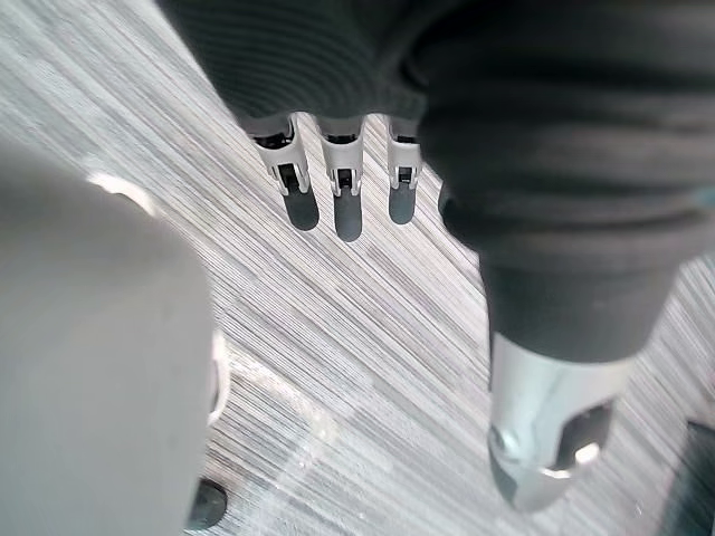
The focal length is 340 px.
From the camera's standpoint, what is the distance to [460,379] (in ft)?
2.279

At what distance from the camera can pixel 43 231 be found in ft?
0.491

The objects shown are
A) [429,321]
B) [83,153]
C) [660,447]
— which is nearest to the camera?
[83,153]

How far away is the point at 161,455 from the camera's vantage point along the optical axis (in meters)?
0.163

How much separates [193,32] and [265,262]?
0.490 m

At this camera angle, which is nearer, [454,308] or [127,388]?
[127,388]

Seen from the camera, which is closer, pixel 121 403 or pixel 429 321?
pixel 121 403

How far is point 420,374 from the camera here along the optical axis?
65.3 centimetres

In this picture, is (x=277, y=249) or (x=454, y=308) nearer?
(x=277, y=249)

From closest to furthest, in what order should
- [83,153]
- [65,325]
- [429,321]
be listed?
[65,325], [83,153], [429,321]

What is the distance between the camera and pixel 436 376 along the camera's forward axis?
66.9cm

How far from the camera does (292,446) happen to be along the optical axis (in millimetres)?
546

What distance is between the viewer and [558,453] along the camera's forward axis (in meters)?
0.073

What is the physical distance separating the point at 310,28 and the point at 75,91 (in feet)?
1.887

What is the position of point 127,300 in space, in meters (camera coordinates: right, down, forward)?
(-0.118, 0.012, 0.167)

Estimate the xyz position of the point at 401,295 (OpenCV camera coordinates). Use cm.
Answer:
(6.7, 3.5, 64.5)

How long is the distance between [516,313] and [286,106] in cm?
7.5

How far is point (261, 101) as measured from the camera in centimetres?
8.5

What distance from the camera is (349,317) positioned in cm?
59.7

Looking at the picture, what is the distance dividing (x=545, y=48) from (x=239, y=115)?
80 mm

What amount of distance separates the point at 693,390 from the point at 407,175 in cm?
149.5

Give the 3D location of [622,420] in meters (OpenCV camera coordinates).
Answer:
(0.700, 0.393, 0.923)

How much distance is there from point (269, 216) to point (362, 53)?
51.0 centimetres
